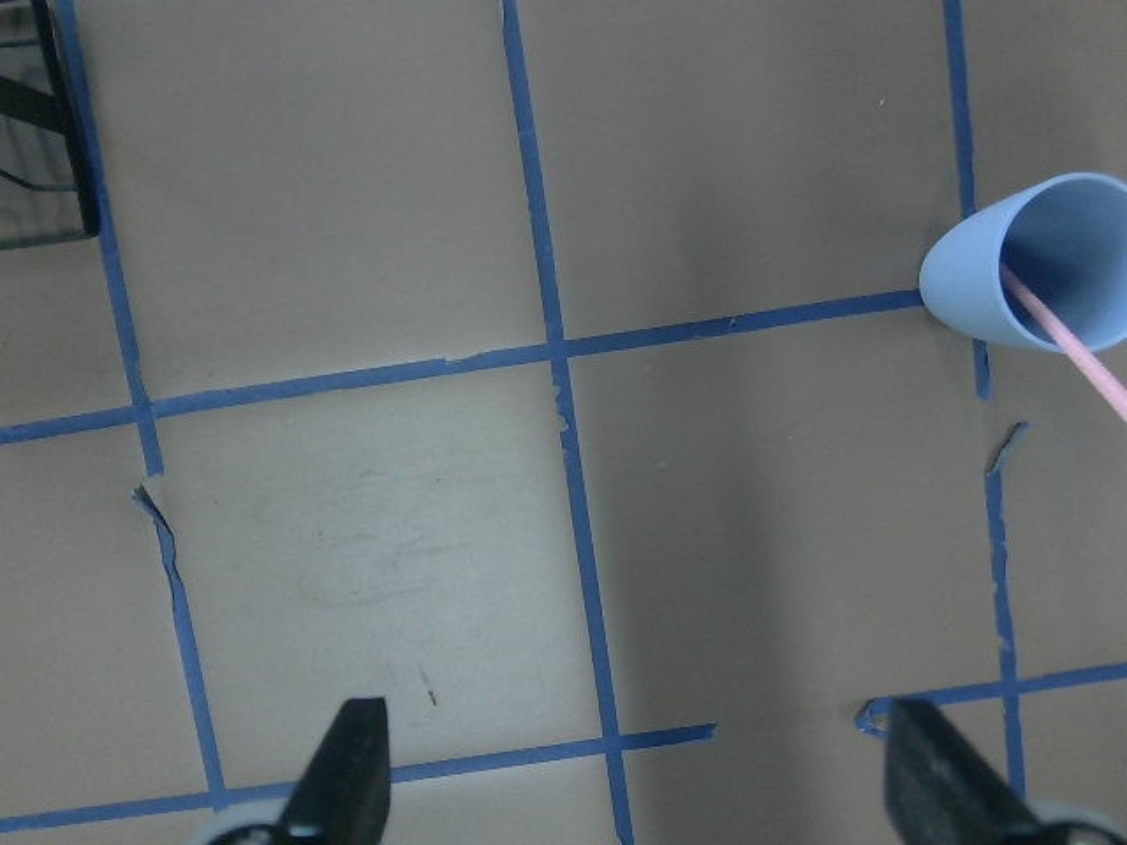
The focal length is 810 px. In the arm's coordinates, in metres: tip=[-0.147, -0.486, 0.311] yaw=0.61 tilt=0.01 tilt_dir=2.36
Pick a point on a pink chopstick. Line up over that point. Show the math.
Pink chopstick: pixel (1094, 370)
Where the gripper would land: (591, 471)
Error right in the picture ≈ 0.215 m
Error up in the picture ≈ 0.060 m
Picture right, in the arm's axes = (cos(yaw), sin(yaw)) = (cos(0.61), sin(0.61)) = (0.820, 0.573)
Picture up, in the arm's axes = (-sin(yaw), cos(yaw)) = (-0.573, 0.820)
Move = error right × picture right + error up × picture up = 0.215 × (0.820, 0.573) + 0.060 × (-0.573, 0.820) = (0.142, 0.172) m
Target = tip + move = (-0.147, -0.486) + (0.142, 0.172) = (-0.005, -0.314) m
Length of the move = √(0.142² + 0.172²) = 0.223 m
Lined up already (within 0.02 m)? 0.223 ≥ 0.02, so no
